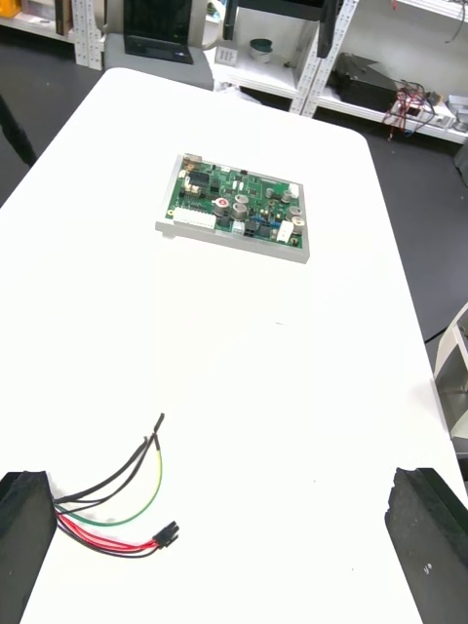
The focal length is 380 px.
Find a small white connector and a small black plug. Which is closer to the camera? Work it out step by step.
Small white connector: pixel (179, 215), depth ~ 47.5 cm
Small black plug: pixel (170, 533), depth ~ 39.1 cm
Depths: 39.1 < 47.5
Closer: small black plug
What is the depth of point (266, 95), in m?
2.603
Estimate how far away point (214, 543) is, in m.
0.398
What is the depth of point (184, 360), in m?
0.528
